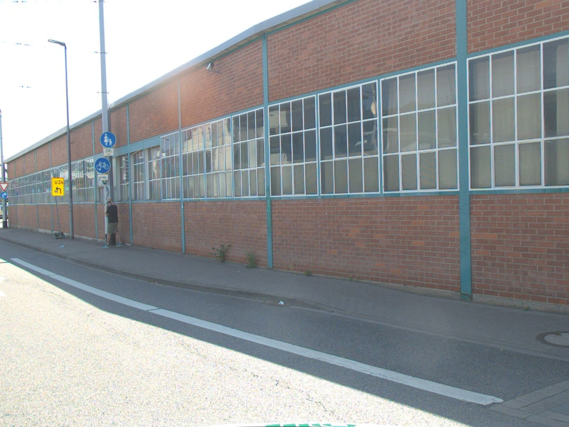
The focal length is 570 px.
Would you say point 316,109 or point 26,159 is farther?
point 26,159

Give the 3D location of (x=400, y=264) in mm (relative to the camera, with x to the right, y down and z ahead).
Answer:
(2038, 851, 10126)

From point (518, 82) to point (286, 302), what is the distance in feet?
16.1

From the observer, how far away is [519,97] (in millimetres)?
8378

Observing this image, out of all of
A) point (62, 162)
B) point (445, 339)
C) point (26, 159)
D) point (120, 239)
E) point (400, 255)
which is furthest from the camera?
point (26, 159)

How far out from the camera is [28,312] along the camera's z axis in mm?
9450

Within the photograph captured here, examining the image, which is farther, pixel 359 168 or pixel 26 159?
pixel 26 159

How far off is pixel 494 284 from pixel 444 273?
0.90 m

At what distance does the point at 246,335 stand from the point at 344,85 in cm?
555

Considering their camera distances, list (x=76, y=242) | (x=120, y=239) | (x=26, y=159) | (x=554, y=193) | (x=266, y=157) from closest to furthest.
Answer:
(x=554, y=193) < (x=266, y=157) < (x=120, y=239) < (x=76, y=242) < (x=26, y=159)

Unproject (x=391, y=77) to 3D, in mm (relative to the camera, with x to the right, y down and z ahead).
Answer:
(1871, -2261, 10045)

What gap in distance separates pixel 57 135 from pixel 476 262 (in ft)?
89.9

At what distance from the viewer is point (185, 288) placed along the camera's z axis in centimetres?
1183

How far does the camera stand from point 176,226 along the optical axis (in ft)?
57.8

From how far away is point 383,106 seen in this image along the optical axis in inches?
405

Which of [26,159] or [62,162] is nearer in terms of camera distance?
[62,162]

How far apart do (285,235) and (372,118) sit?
11.1ft

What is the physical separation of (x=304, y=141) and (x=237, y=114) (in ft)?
7.12

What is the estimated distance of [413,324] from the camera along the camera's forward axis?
25.7 feet

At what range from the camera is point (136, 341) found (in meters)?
7.08

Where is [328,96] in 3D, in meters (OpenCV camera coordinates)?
(0.87, -2.20, 11.30)

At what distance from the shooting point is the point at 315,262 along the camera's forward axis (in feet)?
38.9

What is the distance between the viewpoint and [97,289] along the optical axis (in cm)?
1195
